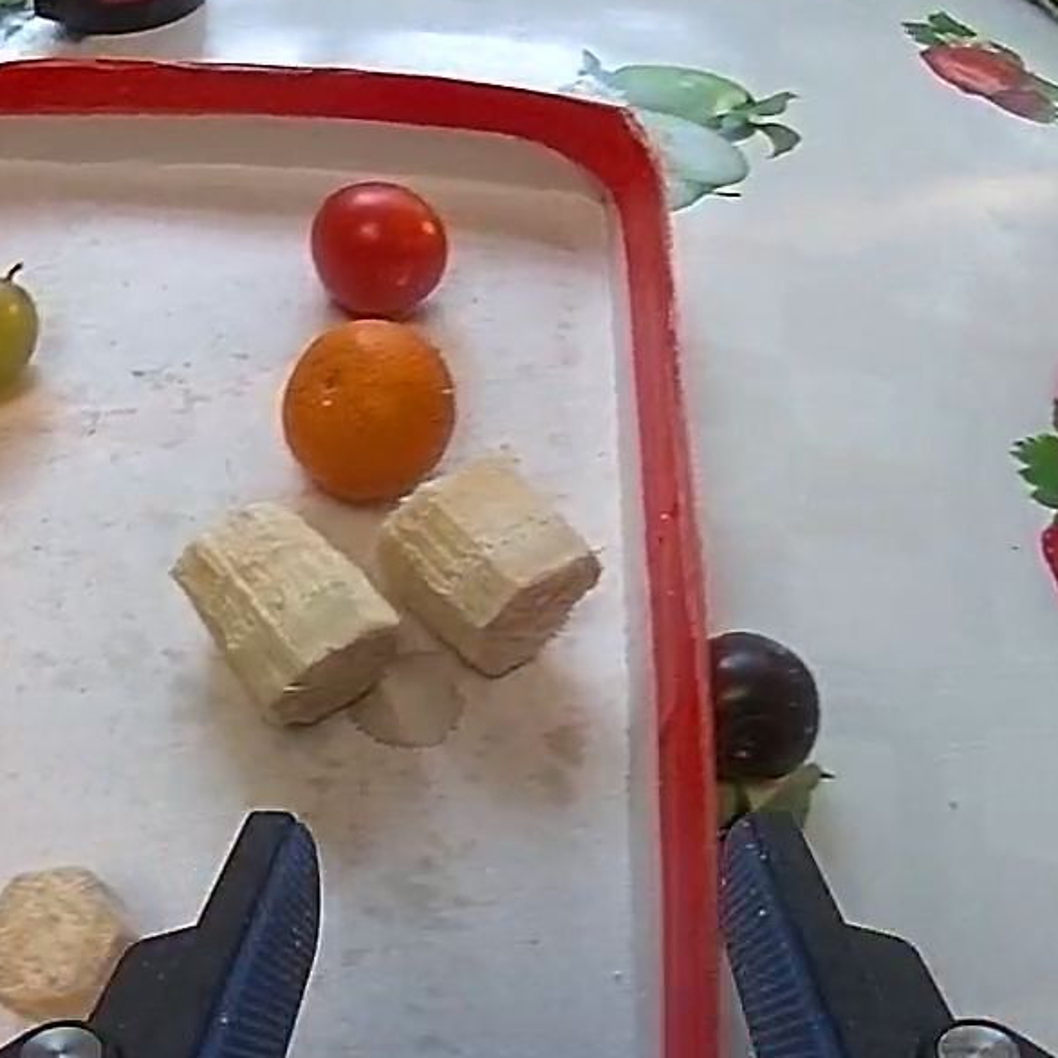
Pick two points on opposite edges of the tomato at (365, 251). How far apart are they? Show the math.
Real size ≈ 3.2 cm
Edge pixels: (311, 251), (450, 251)
Size in the image = 450 - 311 = 139 px
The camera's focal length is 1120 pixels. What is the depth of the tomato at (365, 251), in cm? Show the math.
Depth = focal length · real size / size in the image = 1120 · 3.2 / 139 = 25.8 cm
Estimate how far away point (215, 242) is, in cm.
27.2
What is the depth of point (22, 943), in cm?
14.6
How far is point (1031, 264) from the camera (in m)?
0.32
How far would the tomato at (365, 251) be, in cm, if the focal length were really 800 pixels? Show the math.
Depth = focal length · real size / size in the image = 800 · 3.2 / 139 = 18.4 cm
